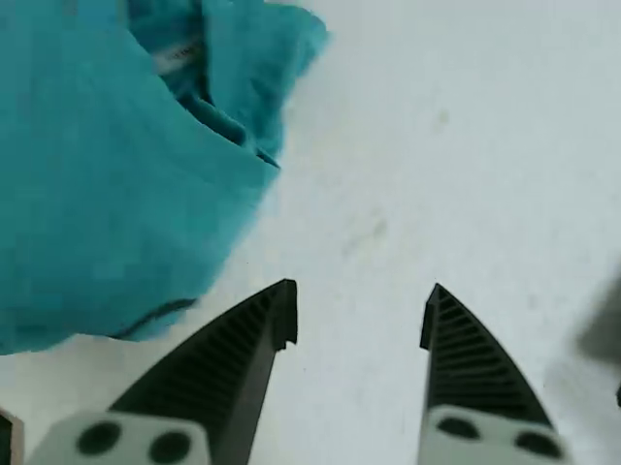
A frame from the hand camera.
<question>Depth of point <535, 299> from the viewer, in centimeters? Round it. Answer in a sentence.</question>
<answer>Point <535, 299> appears at a camera distance of 24 cm.</answer>
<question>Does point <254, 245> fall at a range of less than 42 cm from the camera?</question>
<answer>yes</answer>
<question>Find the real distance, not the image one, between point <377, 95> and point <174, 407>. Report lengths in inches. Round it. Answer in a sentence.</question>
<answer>The distance from point <377, 95> to point <174, 407> is 7 in.</answer>
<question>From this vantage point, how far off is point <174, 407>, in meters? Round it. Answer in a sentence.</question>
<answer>Looking through the camera, point <174, 407> is about 0.08 m away.</answer>
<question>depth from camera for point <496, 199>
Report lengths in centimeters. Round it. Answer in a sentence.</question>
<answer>Point <496, 199> lies at roughly 23 cm from the camera.</answer>
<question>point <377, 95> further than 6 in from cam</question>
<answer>yes</answer>
